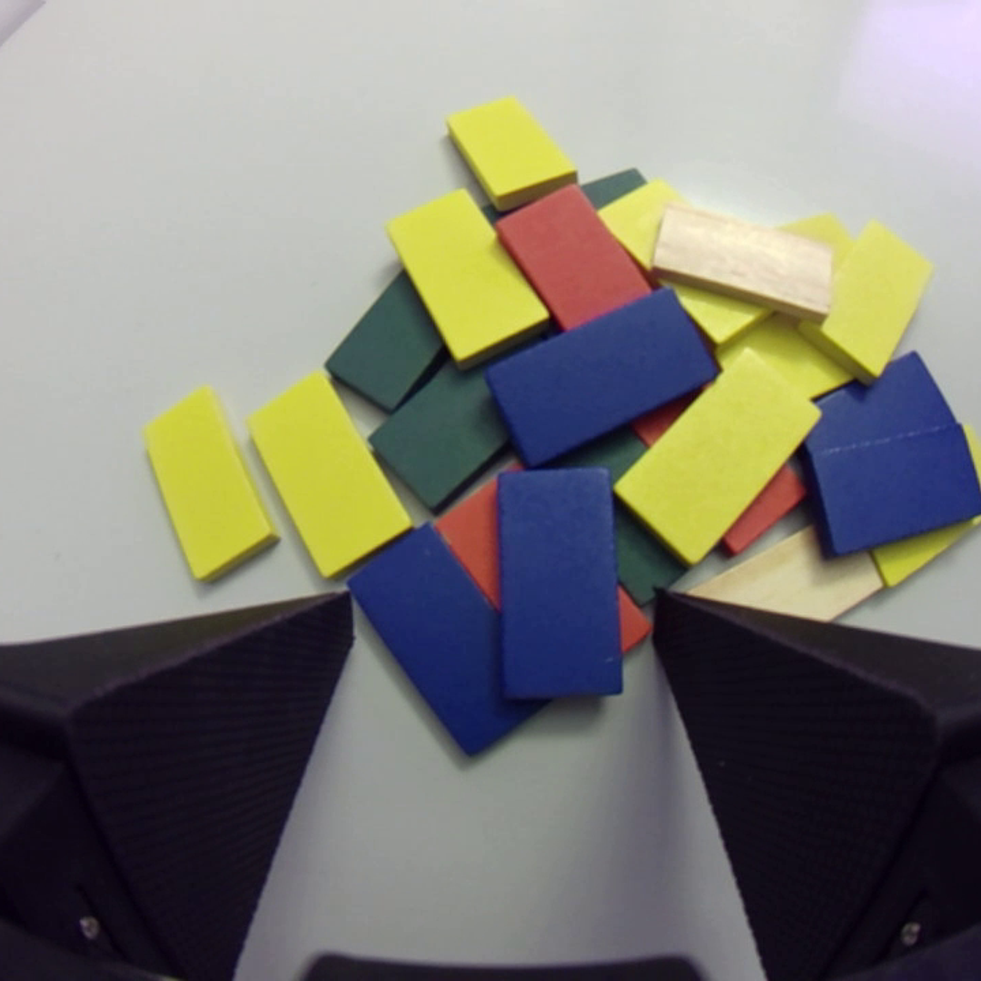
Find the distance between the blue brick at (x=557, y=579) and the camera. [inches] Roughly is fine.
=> 4in.
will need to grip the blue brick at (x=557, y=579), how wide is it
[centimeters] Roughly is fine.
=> 2cm, roughly.
